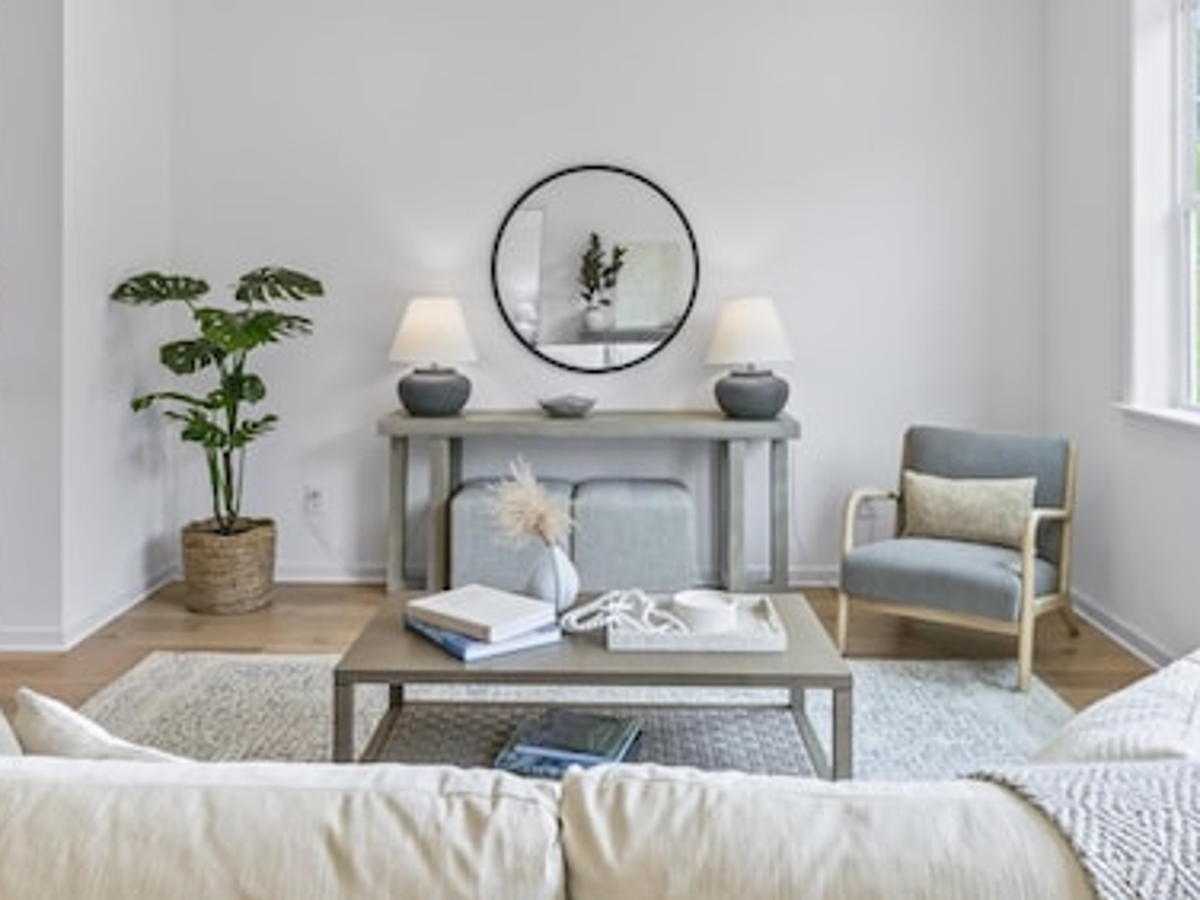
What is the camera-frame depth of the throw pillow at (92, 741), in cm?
118.0
